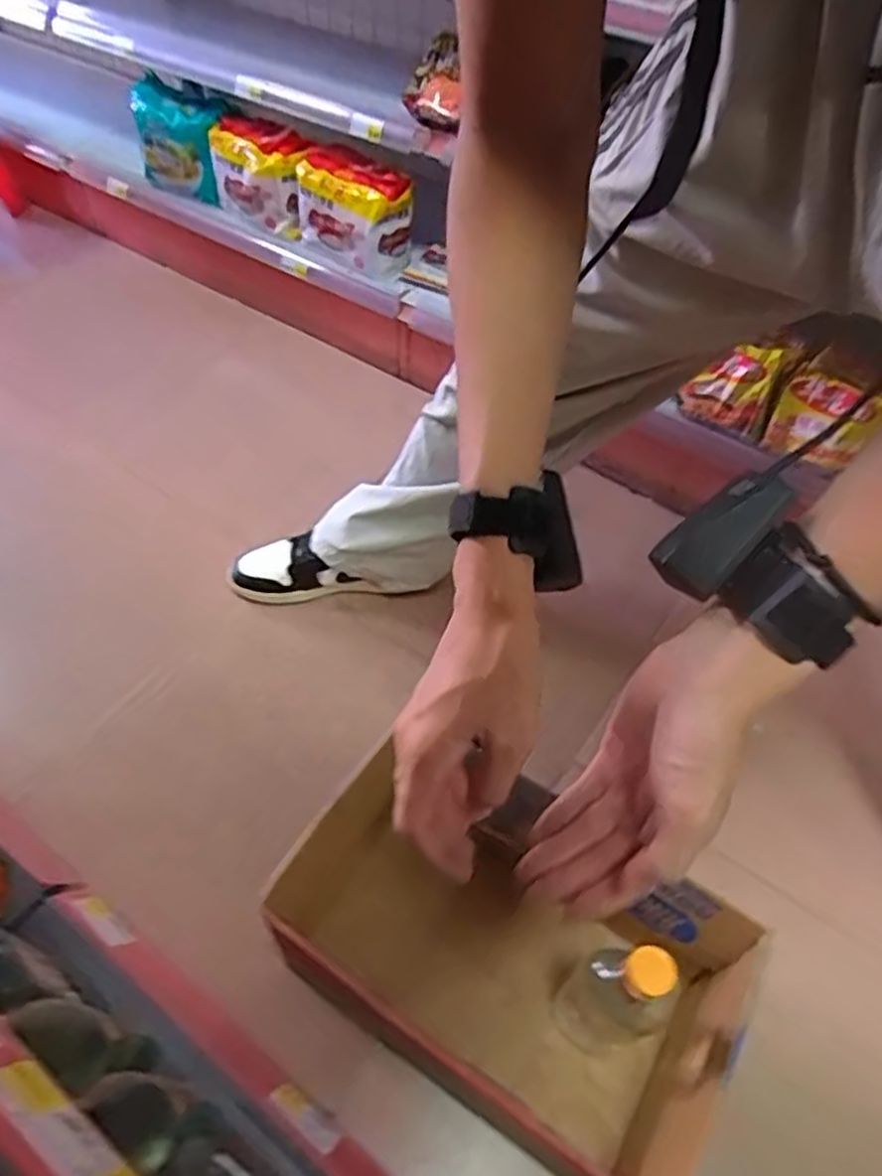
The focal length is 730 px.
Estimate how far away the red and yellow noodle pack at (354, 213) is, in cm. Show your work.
Endpoints: (354, 151), (354, 271)
Real size ≈ 19.9 cm
Apparent size = 271 - 151 = 120 px
Depth = focal length · real size / apparent size = 730 · 19.9 / 120 = 121.1 cm
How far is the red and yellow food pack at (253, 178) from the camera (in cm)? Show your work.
Endpoints: (260, 119), (261, 230)
Real size ≈ 19.1 cm
Apparent size = √((261 - 260)² + (230 - 119)²) = 111 px
Depth = focal length · real size / apparent size = 730 · 19.1 / 111 = 125.6 cm
